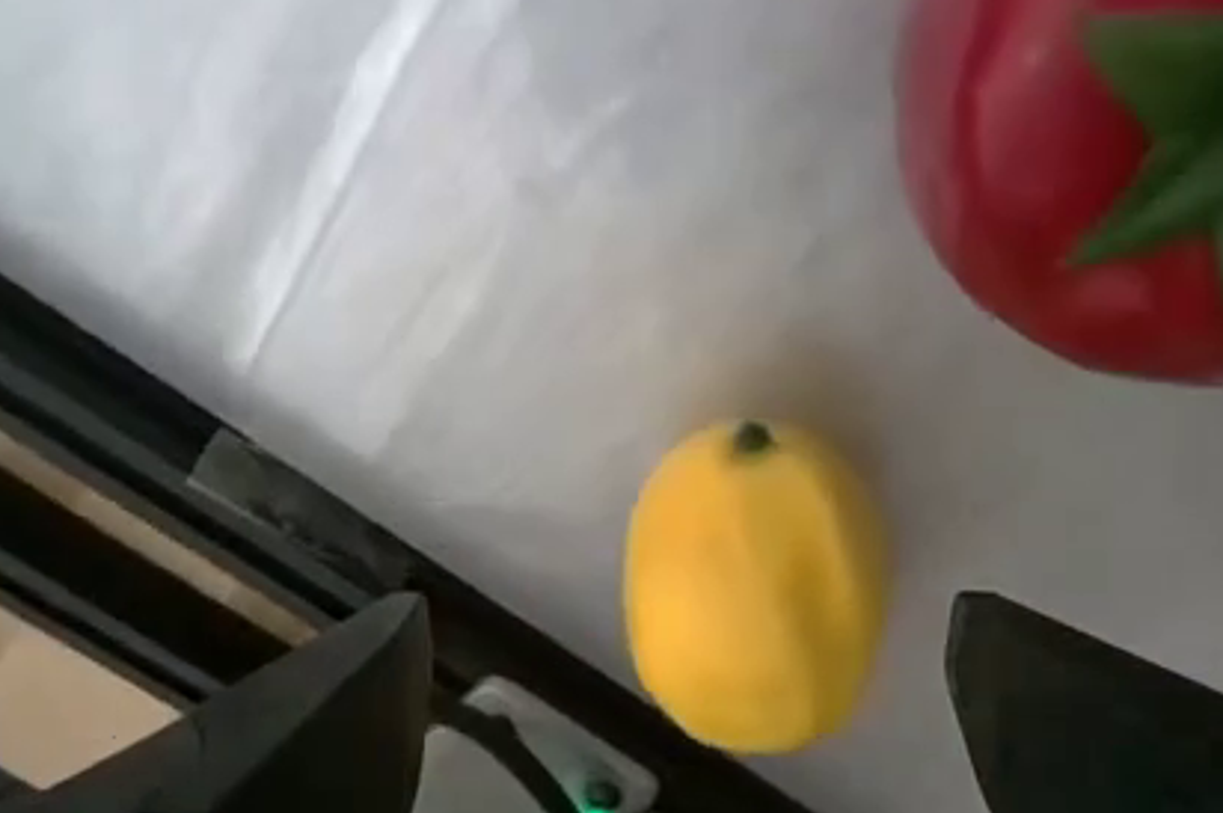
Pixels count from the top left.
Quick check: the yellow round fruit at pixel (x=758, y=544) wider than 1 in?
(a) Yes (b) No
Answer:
a
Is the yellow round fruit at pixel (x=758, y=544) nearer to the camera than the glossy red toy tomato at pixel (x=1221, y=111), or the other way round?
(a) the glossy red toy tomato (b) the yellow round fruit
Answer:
a
